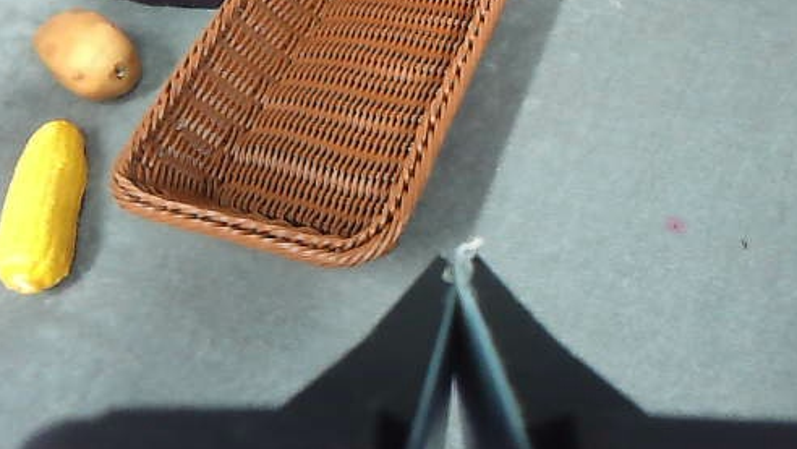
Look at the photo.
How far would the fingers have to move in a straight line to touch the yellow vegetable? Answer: 43.5 centimeters
